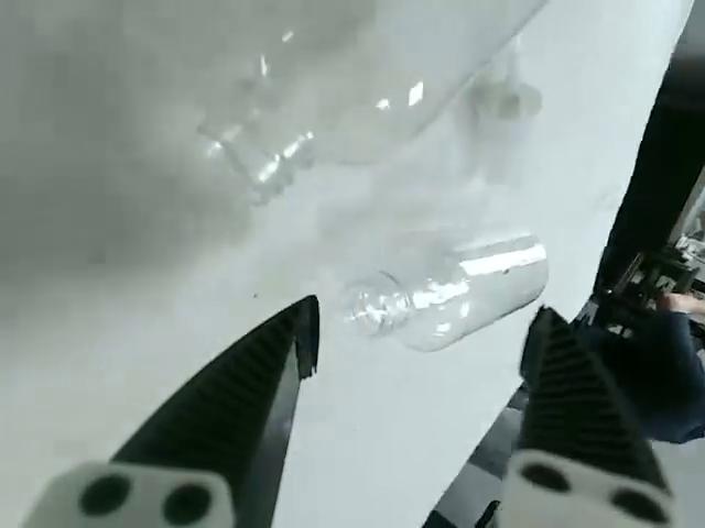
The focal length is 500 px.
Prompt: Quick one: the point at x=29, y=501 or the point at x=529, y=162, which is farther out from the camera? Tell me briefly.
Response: The farther one is the point at x=529, y=162.

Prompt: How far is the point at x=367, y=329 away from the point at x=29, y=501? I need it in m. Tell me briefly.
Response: Roughly 0.126 meters in a straight line.

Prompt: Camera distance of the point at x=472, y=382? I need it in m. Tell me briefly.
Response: Roughly 0.362 meters.

